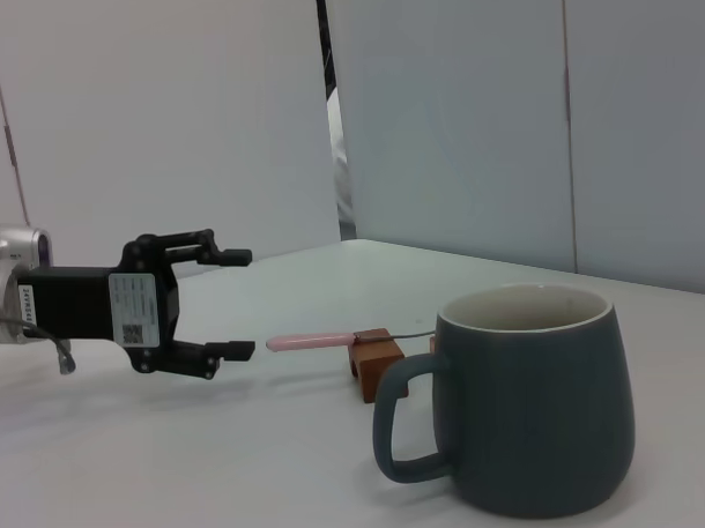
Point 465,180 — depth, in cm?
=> 81.7 cm.
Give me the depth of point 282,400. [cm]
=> 47.1 cm.
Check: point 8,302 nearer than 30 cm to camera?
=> No.
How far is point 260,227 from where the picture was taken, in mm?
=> 958 mm.
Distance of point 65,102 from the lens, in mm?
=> 804 mm.
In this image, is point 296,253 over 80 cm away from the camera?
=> Yes.
